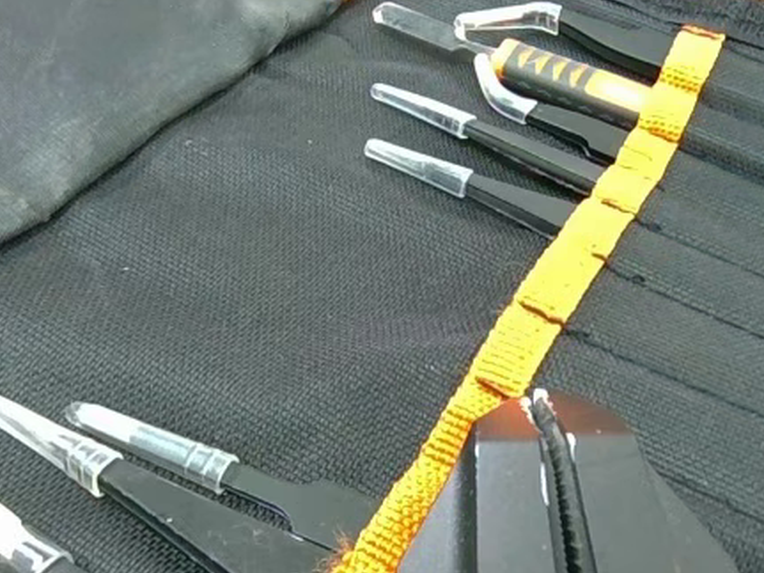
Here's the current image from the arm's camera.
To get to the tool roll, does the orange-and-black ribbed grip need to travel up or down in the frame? down
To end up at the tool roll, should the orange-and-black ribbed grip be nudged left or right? left
